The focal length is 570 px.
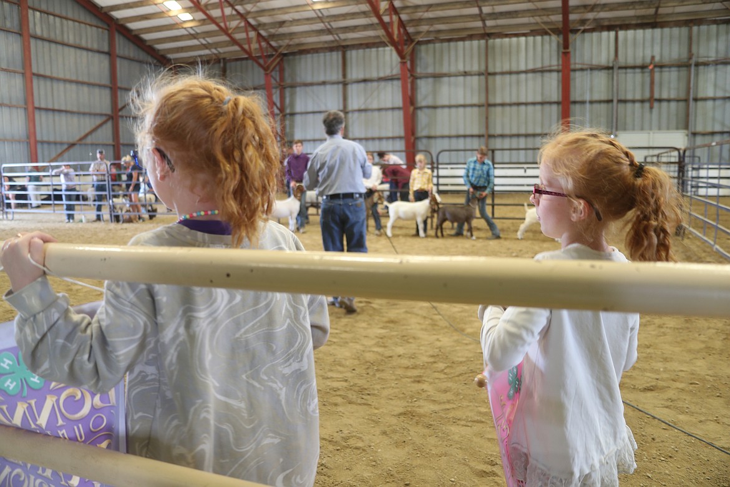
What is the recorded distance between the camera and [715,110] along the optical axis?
18.1 meters

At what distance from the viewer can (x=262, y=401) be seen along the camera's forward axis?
43.9 inches

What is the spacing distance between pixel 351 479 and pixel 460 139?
19.1m

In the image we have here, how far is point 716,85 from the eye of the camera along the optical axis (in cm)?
1808

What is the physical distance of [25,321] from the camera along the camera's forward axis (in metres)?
0.93

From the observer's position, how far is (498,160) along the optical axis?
68.0 feet

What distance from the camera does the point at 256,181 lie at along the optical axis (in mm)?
1125

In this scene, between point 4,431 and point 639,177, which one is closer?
point 4,431

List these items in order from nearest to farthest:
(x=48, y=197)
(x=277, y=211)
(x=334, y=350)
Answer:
1. (x=334, y=350)
2. (x=277, y=211)
3. (x=48, y=197)

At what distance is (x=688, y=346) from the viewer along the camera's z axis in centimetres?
400

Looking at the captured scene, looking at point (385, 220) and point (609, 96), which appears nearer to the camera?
point (385, 220)

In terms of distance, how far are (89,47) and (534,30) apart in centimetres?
1533

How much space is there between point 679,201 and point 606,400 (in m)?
0.52

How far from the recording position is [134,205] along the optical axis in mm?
13195

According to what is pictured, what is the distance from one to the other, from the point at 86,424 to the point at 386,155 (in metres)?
12.7

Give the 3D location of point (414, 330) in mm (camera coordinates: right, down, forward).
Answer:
(394, 692, 4535)

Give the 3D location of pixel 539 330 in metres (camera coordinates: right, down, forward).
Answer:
(0.34, 0.17, 1.11)

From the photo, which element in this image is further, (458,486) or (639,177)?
(458,486)

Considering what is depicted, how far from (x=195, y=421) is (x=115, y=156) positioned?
2260 cm

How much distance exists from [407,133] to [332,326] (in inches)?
573

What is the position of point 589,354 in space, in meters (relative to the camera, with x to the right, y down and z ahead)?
(0.47, 0.23, 1.19)

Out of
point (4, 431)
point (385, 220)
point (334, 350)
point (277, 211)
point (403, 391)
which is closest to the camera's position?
point (4, 431)

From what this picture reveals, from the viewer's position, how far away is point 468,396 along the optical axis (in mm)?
3189
